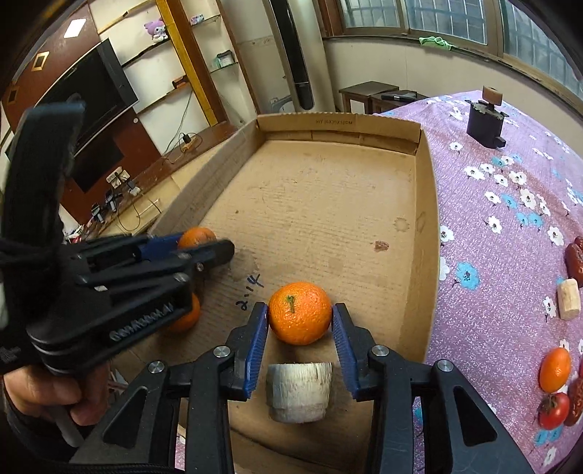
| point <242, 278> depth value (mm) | 160 |
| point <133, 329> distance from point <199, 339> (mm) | 81 |
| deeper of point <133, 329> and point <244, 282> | point <244, 282> |
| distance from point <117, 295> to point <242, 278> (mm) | 98 |
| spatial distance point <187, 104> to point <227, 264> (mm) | 1931 |
